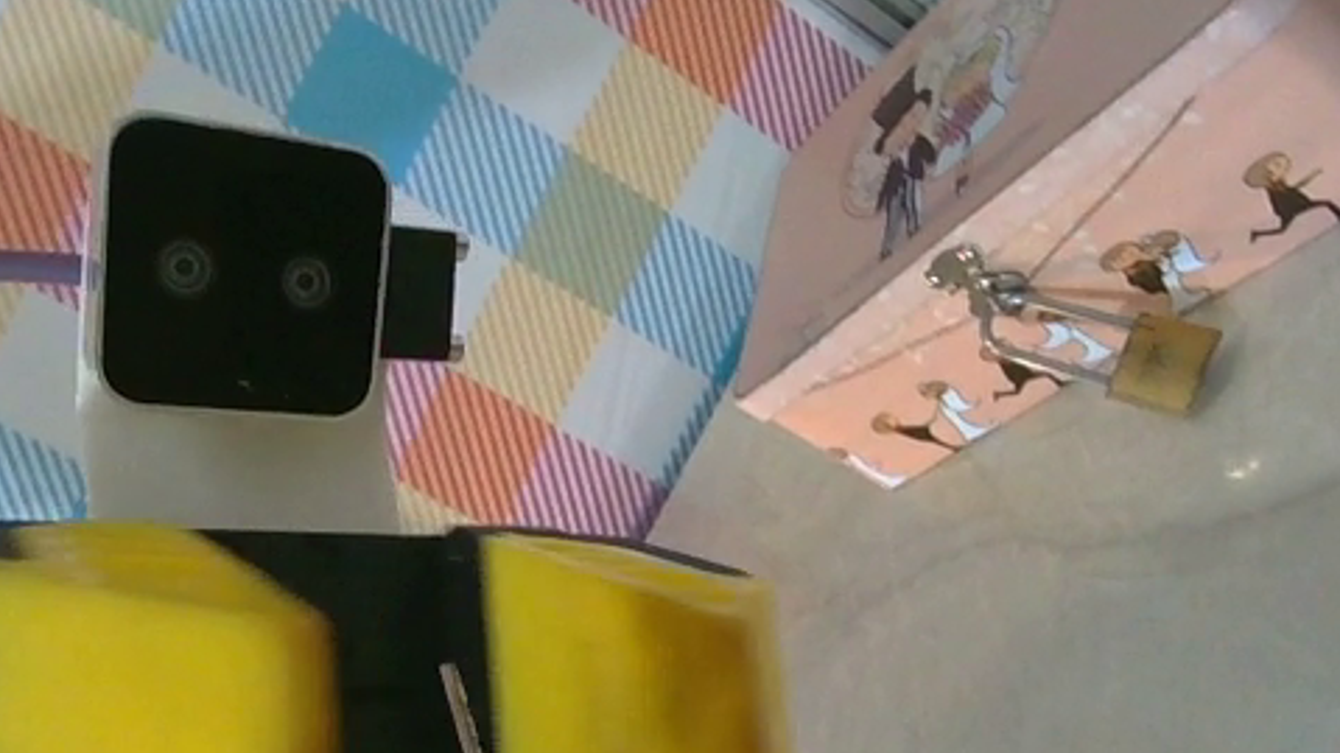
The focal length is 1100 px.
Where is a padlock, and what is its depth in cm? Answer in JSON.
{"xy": [1167, 354], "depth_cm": 35.7}
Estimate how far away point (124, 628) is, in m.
0.094
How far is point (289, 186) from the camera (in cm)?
16.7
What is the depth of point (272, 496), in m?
0.181
